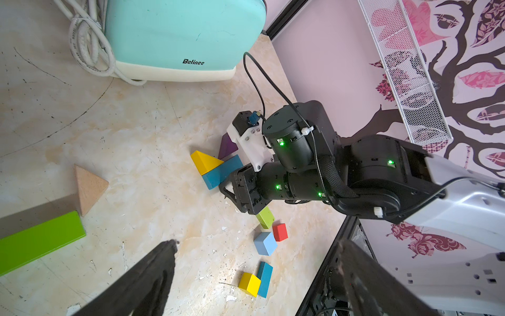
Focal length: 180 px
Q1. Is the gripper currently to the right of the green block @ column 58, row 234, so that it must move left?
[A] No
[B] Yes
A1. B

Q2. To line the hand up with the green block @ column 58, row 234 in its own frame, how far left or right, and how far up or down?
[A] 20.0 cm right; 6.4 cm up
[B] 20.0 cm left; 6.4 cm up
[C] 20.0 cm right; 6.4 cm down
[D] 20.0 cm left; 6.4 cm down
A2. D

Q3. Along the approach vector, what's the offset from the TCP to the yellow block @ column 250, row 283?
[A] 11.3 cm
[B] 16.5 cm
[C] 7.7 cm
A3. A

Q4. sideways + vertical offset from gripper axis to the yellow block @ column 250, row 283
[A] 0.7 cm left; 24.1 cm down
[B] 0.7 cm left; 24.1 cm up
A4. A

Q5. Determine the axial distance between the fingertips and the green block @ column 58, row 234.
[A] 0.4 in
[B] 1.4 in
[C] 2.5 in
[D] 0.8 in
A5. C

